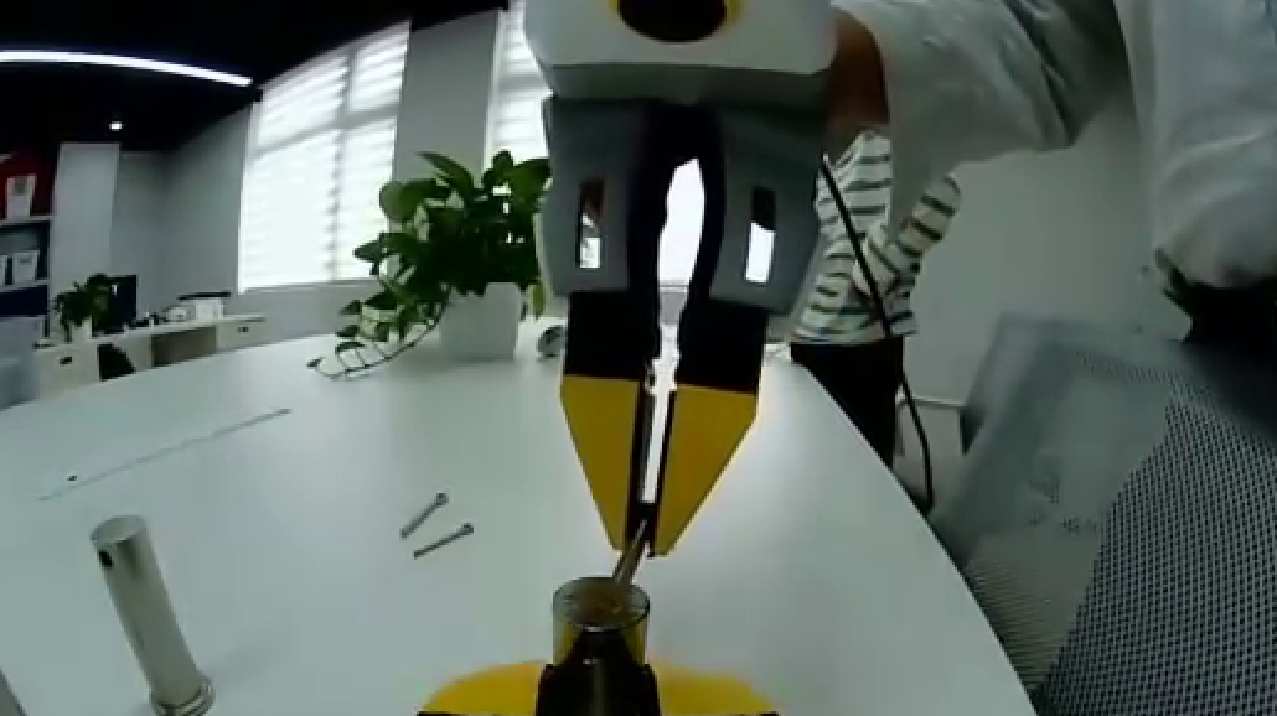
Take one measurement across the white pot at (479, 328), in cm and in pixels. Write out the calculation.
True size ≈ 12.2 cm
Opposite edges: (442, 322), (516, 322)
Apparent size = 516 - 442 = 74 px
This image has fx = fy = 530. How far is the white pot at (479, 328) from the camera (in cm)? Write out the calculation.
Distance = focal length × true size / apparent size = 530 × 12.2 / 74 = 87.4 cm
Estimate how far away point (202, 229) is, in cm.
341.9
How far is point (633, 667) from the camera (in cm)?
9.6
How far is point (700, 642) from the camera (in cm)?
18.3
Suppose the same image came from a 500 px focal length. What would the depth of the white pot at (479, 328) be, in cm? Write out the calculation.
Distance = focal length × true size / apparent size = 500 × 12.2 / 74 = 82.4 cm
